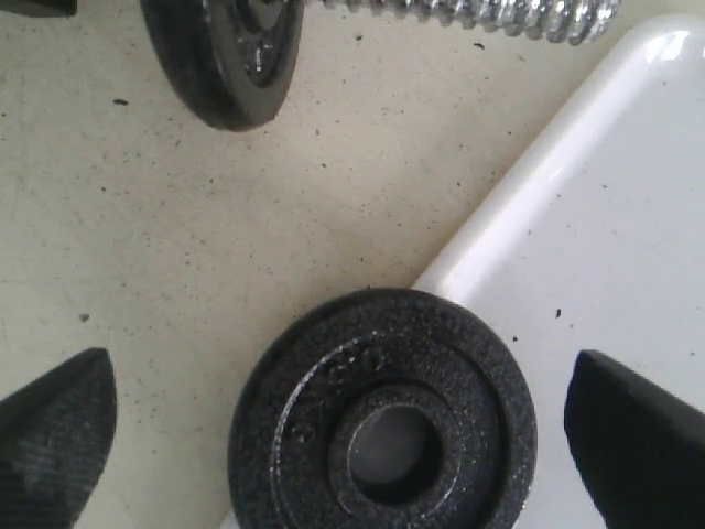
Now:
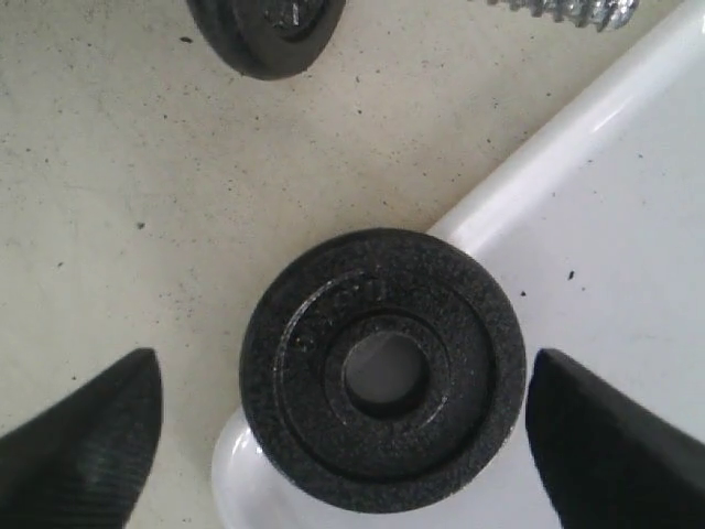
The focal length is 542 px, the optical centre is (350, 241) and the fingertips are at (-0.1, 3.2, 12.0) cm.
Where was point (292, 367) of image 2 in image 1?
[289, 462]
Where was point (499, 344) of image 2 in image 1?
[508, 399]
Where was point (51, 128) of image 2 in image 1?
out of view
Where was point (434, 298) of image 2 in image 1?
[434, 358]
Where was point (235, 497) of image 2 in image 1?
out of view
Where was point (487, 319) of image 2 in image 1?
[492, 374]
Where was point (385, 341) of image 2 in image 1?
[386, 413]
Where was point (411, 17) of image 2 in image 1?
[364, 64]
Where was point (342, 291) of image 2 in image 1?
[337, 366]
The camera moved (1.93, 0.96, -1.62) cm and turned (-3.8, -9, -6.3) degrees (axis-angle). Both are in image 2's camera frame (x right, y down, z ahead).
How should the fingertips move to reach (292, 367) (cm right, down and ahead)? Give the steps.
Same point in image 1: (289, 462)
Lens distortion: small
Corrected for the turn = (289, 462) rotated by (3.8, 9, 6.3) degrees = (354, 416)
Shift in x = 354 - 292 = 62 px
Pixels from centre = 354 - 350 = 4 px
Depth = (focal length * move right - pixels from centre * move ahead) / shift = (542 * 1.93 - 4 * (-1.62)) / 62 = (1046.06 - (-6.48)) / 62 = 1052.54 / 62 = 17.0 cm
Right of the camera = (x - centre x) * depth / focal length = (292 - 350) * 17.0 / 542 = -1.8 cm
Down from the camera = (y - centre y) * depth / focal length = (367 - 241) * 17.0 / 542 = 4.0 cm
Offset = (right, down, depth) - fingertips = (-1.8, 4.0, 17.0) - (-0.1, 3.2, 12.0) = (-1.7, 0.8, 5.0) cm
Between the fingers? no
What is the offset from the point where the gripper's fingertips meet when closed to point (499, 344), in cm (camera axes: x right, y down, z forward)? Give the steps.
Same point in image 1: (508, 399)
Lens distortion: small
Corrected for the turn = (508, 399) rotated by (3.8, 9, 6.3) degrees = (584, 390)
Shift in x = 584 - 499 = 85 px
Pixels from centre = 584 - 350 = 234 px
Depth = (focal length * move right - pixels from centre * move ahead) / shift = (542 * 1.93 - 234 * (-1.62)) / 85 = (1046.06 - (-379.08)) / 85 = 1425.14 / 85 = 16.8 cm
Right of the camera = (x - centre x) * depth / focal length = (499 - 350) * 16.8 / 542 = 4.6 cm
Down from the camera = (y - centre y) * depth / focal length = (344 - 241) * 16.8 / 542 = 3.2 cm
Offset = (right, down, depth) - fingertips = (4.6, 3.2, 16.8) - (-0.1, 3.2, 12.0) = (4.7, 0.0, 4.8) cm
Between the fingers? no
